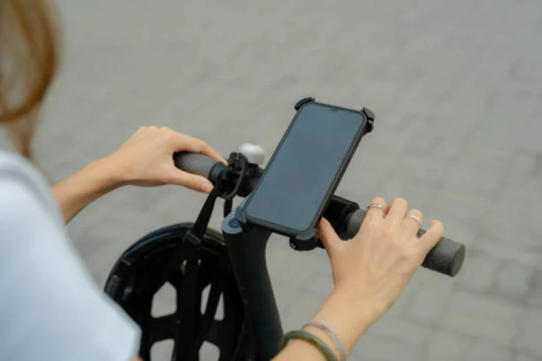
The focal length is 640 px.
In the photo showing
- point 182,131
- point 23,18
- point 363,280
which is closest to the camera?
point 23,18

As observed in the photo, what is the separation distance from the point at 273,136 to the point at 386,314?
1.02m

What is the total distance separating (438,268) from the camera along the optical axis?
0.83 meters

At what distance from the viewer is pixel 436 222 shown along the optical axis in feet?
2.76

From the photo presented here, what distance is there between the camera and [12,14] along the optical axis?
64 centimetres

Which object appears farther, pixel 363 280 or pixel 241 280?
pixel 241 280

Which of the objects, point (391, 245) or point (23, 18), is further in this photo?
point (391, 245)

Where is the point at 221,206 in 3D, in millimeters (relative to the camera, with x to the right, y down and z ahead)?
(-192, 100, 2514)

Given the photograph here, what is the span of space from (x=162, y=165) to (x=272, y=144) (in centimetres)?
174

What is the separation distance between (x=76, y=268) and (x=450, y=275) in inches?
20.3

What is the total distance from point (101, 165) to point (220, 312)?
1239 millimetres

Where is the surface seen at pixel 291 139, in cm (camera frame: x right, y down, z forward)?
(3, -6, 91)

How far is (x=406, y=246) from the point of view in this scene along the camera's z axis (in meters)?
0.82

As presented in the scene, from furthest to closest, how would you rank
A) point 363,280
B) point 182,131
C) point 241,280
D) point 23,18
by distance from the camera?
point 182,131
point 241,280
point 363,280
point 23,18

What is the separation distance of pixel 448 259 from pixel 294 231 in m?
0.20

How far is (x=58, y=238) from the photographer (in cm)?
52

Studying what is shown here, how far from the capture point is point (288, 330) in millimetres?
2076

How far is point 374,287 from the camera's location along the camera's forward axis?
801 mm

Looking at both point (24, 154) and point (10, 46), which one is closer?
point (10, 46)

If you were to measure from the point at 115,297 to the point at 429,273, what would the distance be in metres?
1.36

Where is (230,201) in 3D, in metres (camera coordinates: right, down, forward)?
(-0.06, 0.03, 0.92)

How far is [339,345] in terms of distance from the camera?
2.52 ft

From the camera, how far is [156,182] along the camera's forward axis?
105 centimetres
